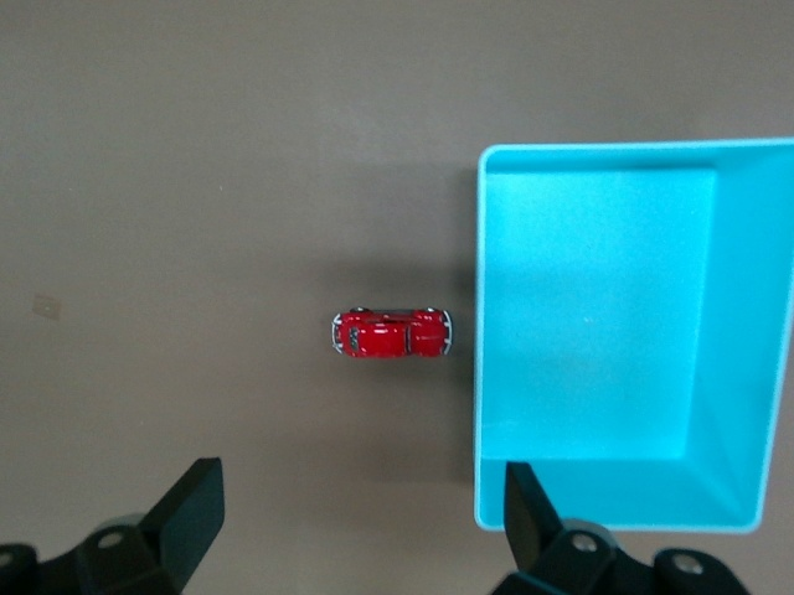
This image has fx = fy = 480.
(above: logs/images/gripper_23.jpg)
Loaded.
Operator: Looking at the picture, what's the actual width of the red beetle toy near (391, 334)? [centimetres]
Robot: Approx. 4.7 cm
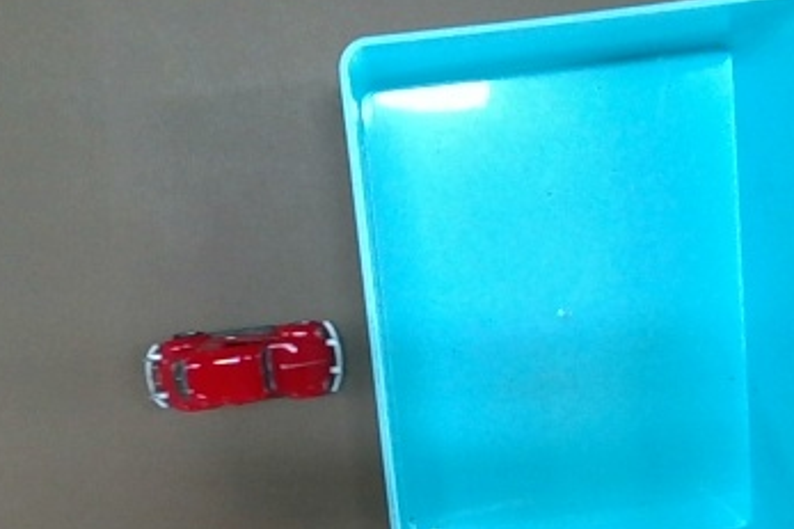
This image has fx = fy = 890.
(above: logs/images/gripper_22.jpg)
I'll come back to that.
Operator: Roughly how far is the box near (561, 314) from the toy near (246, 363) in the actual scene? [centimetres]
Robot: Approx. 19.3 cm
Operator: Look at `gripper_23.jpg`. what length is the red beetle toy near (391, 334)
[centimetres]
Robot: Approx. 11.5 cm
